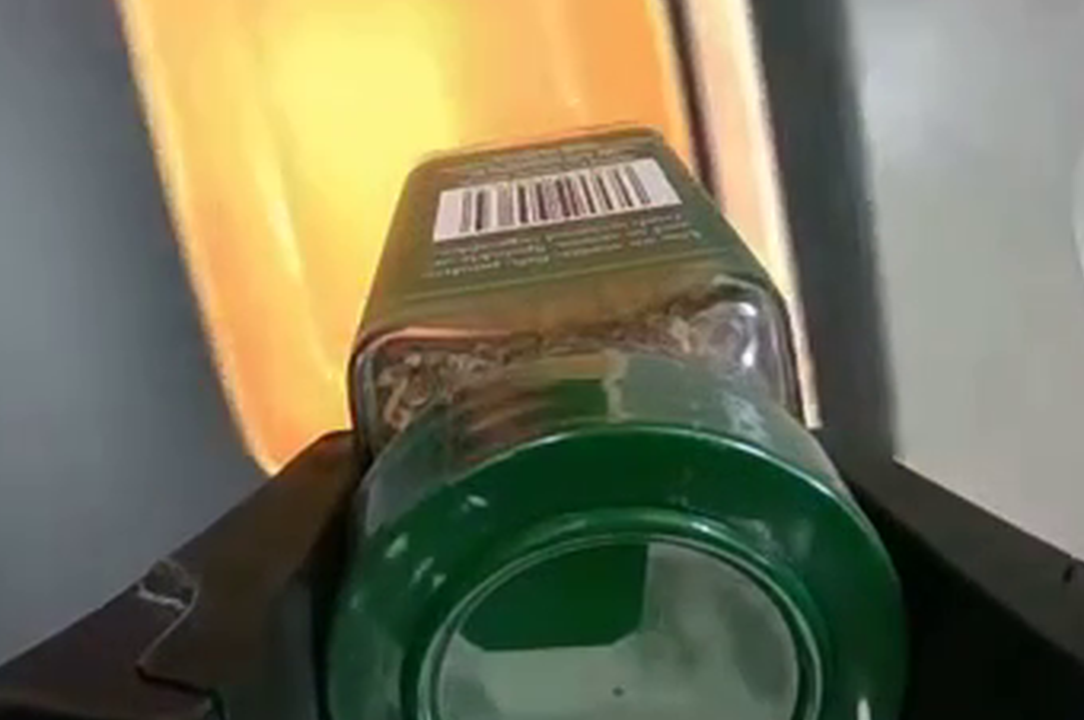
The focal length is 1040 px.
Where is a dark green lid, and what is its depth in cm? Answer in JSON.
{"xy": [620, 651], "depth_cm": 7.5}
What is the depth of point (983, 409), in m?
1.247
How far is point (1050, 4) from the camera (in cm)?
119.2
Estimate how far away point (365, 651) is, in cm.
7.4
